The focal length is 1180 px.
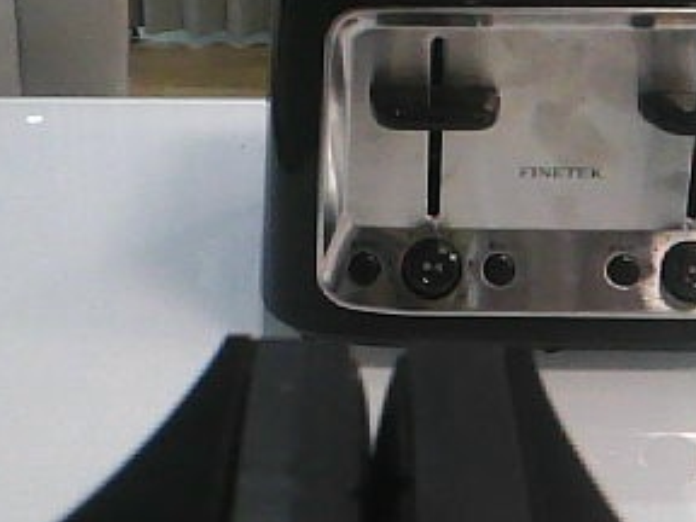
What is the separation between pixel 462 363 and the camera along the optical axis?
0.365 feet

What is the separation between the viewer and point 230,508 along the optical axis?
0.292ft

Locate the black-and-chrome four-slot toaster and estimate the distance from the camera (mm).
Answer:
[569, 129], 509 mm

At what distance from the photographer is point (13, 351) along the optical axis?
1.817 feet

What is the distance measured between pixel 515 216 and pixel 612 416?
95 mm

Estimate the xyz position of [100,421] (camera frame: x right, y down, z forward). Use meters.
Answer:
(-0.102, 0.066, 0.500)

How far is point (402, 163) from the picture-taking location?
516 millimetres

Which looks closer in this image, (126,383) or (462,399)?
(462,399)

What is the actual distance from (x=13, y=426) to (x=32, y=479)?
0.133 feet

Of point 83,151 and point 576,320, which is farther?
point 83,151

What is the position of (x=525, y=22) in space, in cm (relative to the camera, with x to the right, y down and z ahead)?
(7.5, -10.0, 48.9)

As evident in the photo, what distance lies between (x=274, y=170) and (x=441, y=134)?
0.252ft

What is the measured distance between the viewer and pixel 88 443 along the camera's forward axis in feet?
1.592

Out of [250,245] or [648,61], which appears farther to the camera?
[250,245]

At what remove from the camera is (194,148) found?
0.822 m

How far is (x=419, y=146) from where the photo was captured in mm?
512

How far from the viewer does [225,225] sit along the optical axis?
2.279 ft

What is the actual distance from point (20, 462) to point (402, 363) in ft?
1.282
